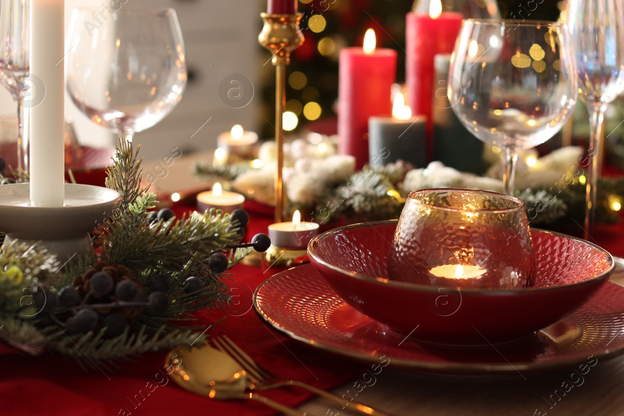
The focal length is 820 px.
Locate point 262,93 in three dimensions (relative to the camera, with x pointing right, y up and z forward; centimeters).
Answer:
(-19, 45, 321)

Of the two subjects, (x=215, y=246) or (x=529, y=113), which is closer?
(x=215, y=246)

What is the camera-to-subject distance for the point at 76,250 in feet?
1.94

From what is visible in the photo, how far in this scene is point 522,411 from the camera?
1.65 feet

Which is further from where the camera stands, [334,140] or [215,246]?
[334,140]

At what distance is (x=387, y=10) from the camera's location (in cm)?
310

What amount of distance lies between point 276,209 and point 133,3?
6.77 feet

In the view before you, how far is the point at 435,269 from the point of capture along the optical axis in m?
0.57

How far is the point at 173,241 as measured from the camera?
0.61m

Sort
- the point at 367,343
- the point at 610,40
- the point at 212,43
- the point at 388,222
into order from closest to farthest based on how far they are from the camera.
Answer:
the point at 367,343
the point at 388,222
the point at 610,40
the point at 212,43

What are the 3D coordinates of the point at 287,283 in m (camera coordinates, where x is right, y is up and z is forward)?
(-0.02, -0.06, 0.65)

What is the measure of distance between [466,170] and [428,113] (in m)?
0.11

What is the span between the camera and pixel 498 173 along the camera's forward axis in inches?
41.3

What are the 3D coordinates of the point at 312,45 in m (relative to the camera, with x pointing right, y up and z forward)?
(0.00, 0.62, 3.13)

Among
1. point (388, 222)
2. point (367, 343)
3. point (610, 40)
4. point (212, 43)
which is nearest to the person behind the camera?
point (367, 343)

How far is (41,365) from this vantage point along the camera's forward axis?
55 cm

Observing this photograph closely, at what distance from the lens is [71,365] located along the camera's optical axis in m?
0.55

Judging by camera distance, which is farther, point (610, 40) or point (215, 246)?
point (610, 40)

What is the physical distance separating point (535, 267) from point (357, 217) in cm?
33

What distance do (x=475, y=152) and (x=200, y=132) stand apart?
210cm

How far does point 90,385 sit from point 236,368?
0.09 meters

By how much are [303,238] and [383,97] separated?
392 mm

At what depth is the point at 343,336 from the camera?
0.56m
